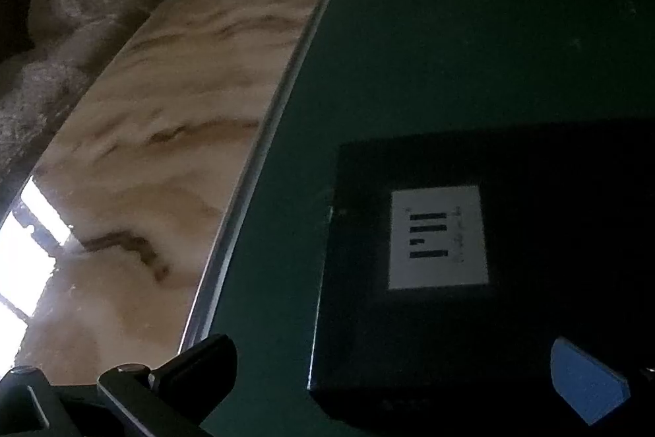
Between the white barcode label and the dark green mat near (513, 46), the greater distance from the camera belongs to the dark green mat.
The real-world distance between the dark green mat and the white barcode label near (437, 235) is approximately 29.4 cm.
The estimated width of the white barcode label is 4.8 cm.
